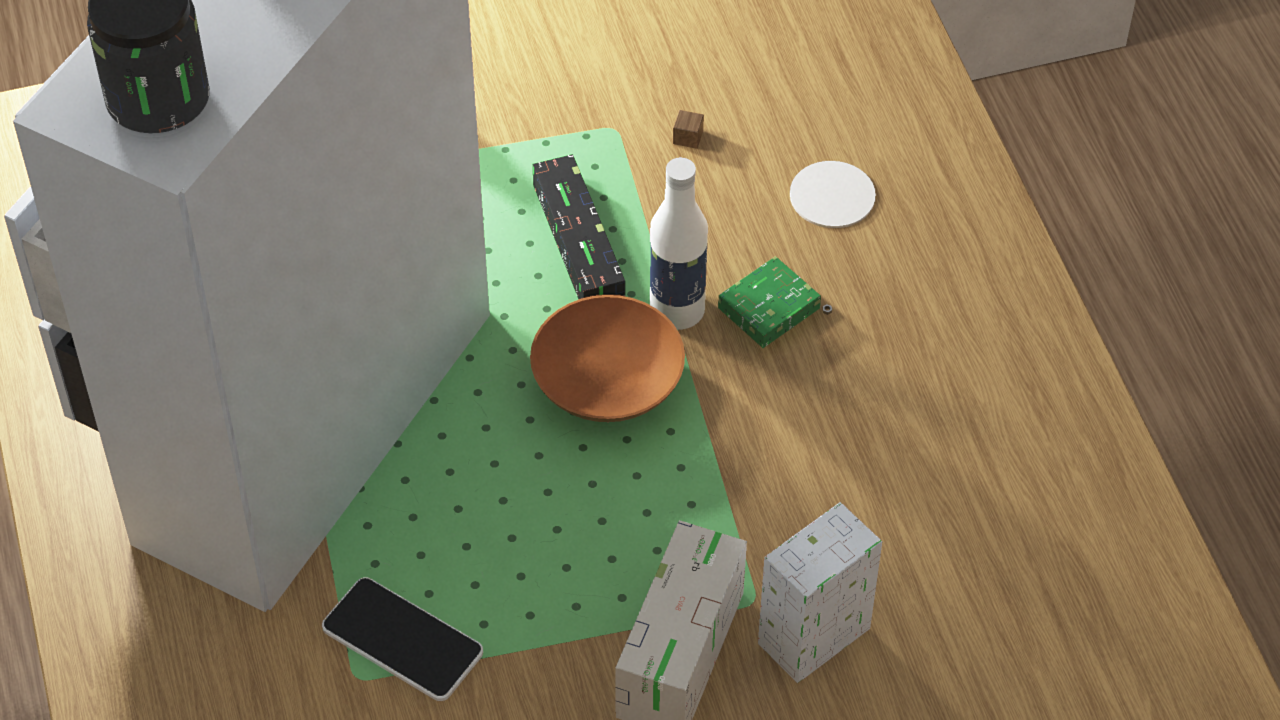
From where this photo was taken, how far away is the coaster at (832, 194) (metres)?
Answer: 3.0 m
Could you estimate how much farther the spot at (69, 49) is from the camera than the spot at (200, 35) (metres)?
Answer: 1.8 m
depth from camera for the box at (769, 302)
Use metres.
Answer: 2.9 m
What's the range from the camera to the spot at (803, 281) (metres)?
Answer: 2.9 m
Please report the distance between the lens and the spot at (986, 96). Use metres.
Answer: 4.0 m
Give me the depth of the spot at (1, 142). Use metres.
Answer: 3.0 m
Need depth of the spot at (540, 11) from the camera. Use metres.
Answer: 3.2 m
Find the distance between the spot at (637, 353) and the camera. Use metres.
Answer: 2.8 m
